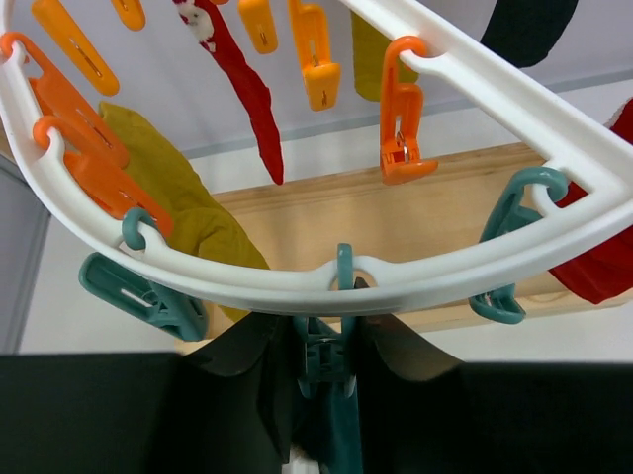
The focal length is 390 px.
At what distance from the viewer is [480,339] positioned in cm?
49.2

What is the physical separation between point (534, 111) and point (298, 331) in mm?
94

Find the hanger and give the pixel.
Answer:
[247, 283]

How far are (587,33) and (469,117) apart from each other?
19.9 cm

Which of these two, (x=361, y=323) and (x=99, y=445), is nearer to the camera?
(x=99, y=445)

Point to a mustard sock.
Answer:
(184, 201)

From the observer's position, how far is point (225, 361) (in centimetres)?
7.3

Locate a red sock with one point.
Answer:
(251, 98)

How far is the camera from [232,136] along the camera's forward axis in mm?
705

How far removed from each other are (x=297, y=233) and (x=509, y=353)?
0.332 metres

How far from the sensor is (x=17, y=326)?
618mm

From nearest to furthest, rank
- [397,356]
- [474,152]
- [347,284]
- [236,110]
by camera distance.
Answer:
1. [397,356]
2. [347,284]
3. [474,152]
4. [236,110]

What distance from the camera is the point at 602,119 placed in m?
0.601

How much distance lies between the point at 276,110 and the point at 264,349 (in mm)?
625

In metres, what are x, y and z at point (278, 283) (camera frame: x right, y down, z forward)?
(-0.011, 0.012, 0.100)

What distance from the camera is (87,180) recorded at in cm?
13.4

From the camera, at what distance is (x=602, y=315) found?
48.0 cm

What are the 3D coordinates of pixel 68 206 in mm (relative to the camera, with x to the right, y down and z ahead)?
(-78, -9, 118)

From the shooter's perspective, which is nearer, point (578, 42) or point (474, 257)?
point (474, 257)

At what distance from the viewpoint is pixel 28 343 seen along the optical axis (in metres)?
0.590
